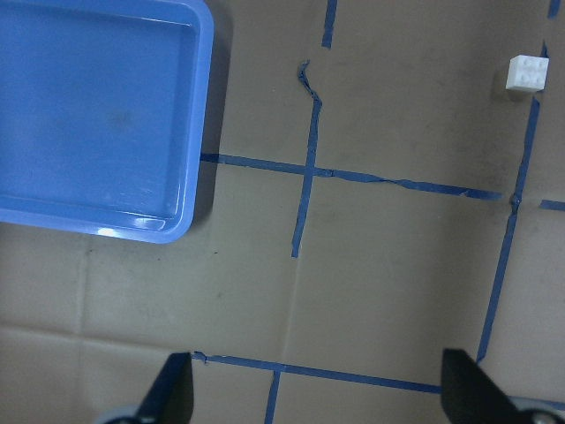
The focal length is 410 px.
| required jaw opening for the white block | 1.4 inches |
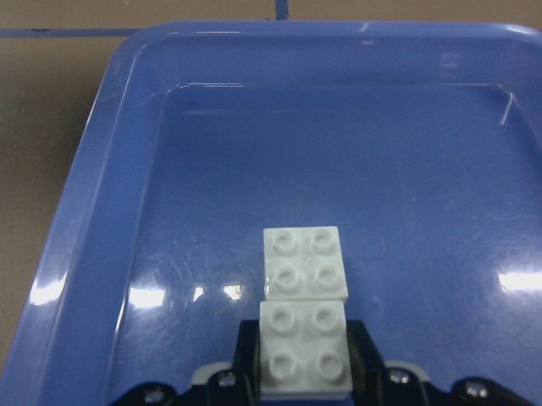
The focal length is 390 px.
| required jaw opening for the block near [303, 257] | 1.2 inches |
